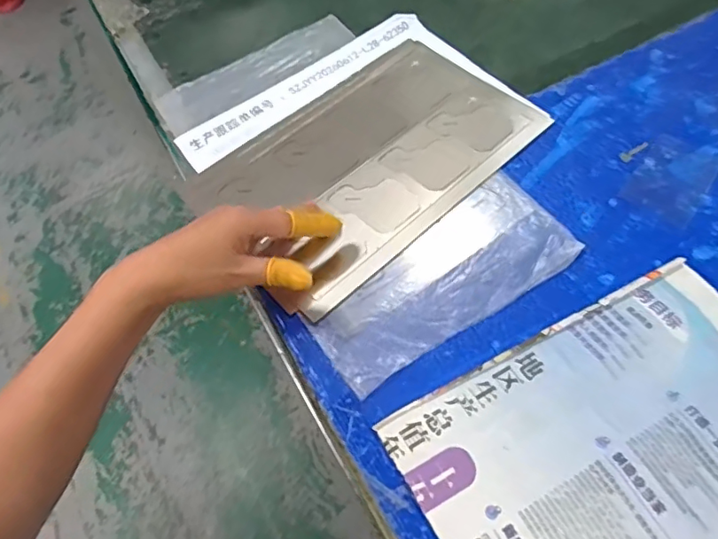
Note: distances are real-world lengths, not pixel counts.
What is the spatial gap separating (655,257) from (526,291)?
109mm

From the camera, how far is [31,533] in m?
0.343

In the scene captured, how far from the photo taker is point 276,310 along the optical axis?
1.417 feet

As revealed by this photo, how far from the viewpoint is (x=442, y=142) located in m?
0.507

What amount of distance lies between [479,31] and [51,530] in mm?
1175

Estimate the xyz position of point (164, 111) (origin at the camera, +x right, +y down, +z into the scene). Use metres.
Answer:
(-0.200, -0.162, 0.550)

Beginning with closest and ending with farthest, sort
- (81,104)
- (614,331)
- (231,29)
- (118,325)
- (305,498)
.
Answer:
(118,325) < (614,331) < (231,29) < (305,498) < (81,104)

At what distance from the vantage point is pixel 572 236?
44.3 centimetres

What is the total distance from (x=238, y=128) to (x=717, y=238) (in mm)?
433

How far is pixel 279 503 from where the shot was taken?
1.078 meters

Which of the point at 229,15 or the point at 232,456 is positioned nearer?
the point at 229,15

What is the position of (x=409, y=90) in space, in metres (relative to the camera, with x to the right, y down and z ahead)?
(0.051, -0.179, 0.543)

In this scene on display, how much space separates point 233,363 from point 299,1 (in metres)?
0.806

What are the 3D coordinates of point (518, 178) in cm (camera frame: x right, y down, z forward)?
(14.1, -8.0, 48.2)

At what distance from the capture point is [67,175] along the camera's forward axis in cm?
153.1

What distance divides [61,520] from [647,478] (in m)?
1.121

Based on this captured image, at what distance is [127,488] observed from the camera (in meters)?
1.102

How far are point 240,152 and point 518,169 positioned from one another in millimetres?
260

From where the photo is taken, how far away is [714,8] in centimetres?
58.0

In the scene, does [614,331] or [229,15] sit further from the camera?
[229,15]

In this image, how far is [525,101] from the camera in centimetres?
52.9

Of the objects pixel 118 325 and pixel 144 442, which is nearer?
pixel 118 325

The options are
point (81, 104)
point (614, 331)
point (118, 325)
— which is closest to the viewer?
point (118, 325)
